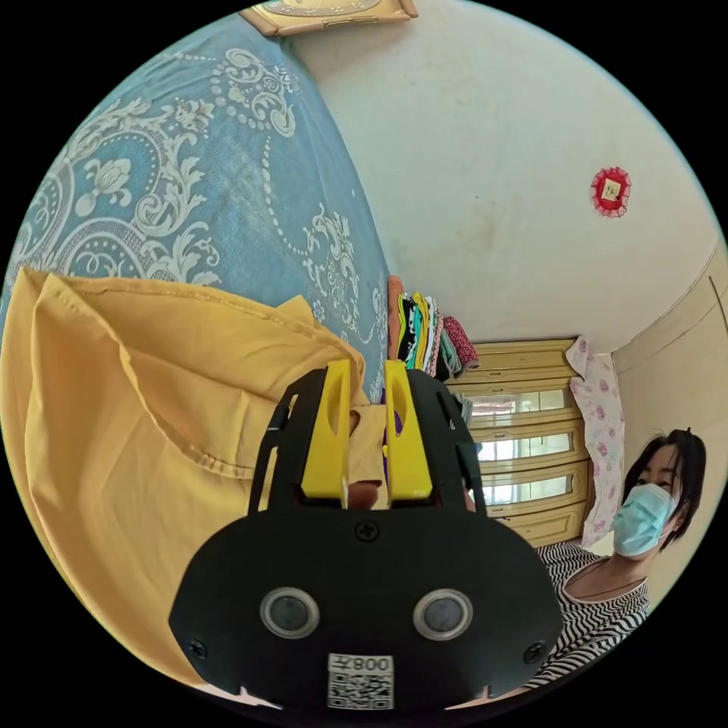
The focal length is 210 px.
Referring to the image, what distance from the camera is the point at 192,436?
0.115 meters

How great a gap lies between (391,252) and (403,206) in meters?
0.244

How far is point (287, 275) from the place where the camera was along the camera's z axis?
256mm

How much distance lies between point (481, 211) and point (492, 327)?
3.388ft

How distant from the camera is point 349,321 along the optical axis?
0.469 metres

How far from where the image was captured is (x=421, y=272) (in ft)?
3.314

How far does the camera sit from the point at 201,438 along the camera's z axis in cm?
12.2

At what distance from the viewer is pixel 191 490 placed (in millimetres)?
106

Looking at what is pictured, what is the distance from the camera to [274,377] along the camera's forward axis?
194 mm

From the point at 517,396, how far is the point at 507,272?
1.054 metres

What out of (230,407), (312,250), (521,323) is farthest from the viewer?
(521,323)

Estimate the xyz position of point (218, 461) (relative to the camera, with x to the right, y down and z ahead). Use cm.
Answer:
(-11.6, 7.0, 13.3)

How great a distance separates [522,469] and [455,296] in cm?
144.5

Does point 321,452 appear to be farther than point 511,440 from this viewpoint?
No

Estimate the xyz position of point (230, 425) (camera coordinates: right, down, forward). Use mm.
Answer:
(-109, 44, 147)

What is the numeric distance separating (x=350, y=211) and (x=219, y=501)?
63.7 centimetres

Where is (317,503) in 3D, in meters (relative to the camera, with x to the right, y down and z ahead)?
(-0.017, 0.044, 0.062)

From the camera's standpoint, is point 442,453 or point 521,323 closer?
point 442,453

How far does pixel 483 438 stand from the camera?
5.007 feet

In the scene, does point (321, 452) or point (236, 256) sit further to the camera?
point (236, 256)

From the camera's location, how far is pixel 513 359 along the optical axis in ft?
5.126

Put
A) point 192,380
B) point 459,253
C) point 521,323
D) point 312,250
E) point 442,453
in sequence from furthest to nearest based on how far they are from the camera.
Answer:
1. point 521,323
2. point 459,253
3. point 312,250
4. point 192,380
5. point 442,453

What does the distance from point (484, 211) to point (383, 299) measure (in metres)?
0.556
